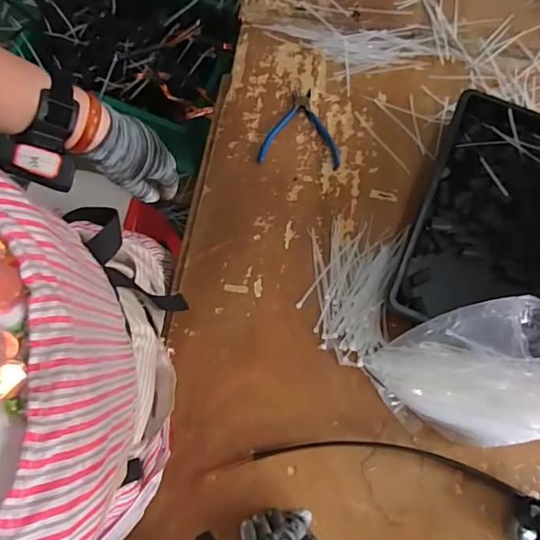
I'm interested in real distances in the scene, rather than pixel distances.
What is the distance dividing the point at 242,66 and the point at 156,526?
2.212 ft

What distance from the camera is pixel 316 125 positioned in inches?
28.69

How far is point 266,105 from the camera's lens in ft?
2.412

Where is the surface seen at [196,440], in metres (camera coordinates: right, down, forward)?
(-0.092, 0.215, 0.586)

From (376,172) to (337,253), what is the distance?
0.487ft

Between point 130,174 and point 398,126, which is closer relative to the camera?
point 130,174

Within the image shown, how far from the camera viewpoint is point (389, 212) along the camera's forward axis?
68.7 cm

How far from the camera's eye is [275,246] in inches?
26.23

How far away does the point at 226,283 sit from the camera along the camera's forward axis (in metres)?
0.646

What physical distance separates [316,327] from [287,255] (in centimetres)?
11.1

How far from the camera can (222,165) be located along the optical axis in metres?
0.701

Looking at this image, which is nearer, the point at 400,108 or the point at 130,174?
the point at 130,174

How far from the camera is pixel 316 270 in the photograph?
65.5 centimetres

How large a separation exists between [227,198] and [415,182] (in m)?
0.285

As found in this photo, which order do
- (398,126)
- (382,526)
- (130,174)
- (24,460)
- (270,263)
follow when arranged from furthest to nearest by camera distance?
(398,126), (270,263), (382,526), (130,174), (24,460)

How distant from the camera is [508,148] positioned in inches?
26.76

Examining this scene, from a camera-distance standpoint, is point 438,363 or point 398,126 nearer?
point 438,363

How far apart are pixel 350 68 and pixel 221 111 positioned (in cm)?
22.9

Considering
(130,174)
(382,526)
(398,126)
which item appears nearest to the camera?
(130,174)

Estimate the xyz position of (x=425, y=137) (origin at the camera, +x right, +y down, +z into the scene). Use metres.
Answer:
(0.242, -0.206, 0.726)

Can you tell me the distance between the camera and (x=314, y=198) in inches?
27.23

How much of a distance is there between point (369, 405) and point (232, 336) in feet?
0.652

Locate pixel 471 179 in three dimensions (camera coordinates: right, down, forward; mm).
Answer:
(290, -131, 673)
